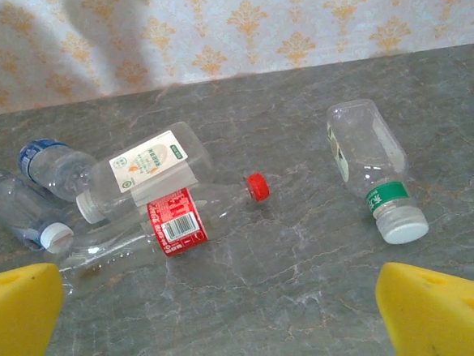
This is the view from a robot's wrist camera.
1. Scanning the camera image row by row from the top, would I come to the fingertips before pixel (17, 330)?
yes
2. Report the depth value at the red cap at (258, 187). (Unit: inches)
13.3 inches
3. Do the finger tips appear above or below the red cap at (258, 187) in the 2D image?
below
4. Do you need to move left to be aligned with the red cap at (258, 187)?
no
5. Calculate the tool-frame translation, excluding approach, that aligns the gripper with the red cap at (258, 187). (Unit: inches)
1.7 inches right; 4.0 inches down
